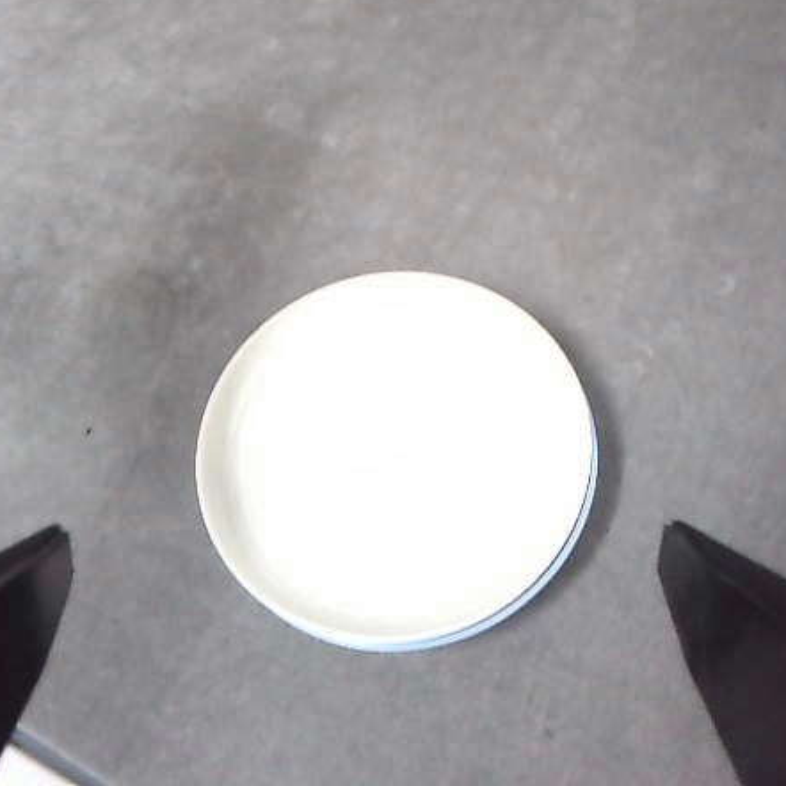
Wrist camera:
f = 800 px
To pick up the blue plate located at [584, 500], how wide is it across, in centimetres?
21.1
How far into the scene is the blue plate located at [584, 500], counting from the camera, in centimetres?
38.5
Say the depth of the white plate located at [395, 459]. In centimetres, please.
43.3
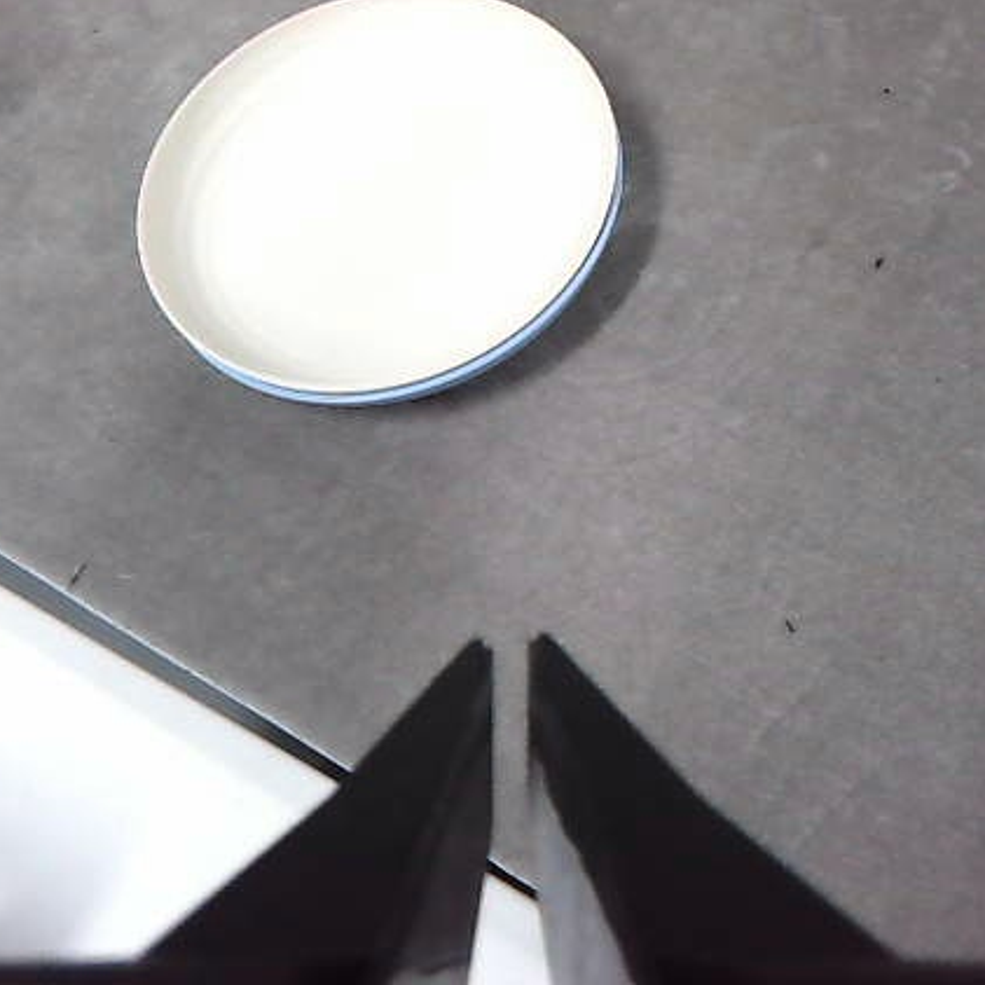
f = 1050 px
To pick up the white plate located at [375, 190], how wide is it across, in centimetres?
20.2
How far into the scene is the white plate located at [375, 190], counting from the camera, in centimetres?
46.1
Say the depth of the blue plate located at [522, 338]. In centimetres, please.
39.6
